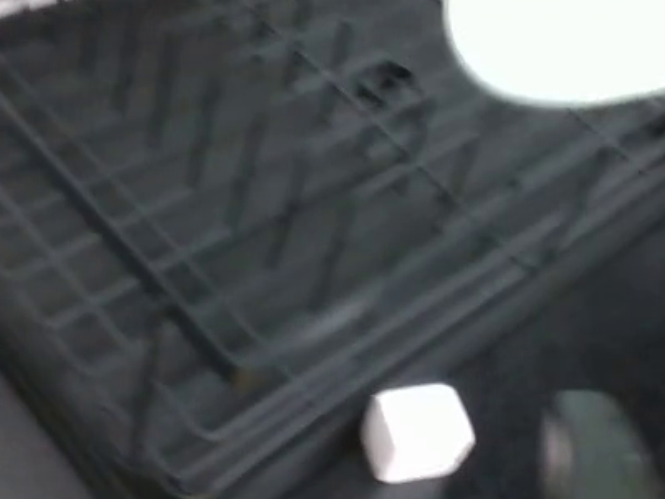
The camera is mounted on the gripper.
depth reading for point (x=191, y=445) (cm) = 43
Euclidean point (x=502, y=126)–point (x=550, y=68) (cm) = 36
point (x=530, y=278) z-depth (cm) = 53
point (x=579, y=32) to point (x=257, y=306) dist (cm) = 26
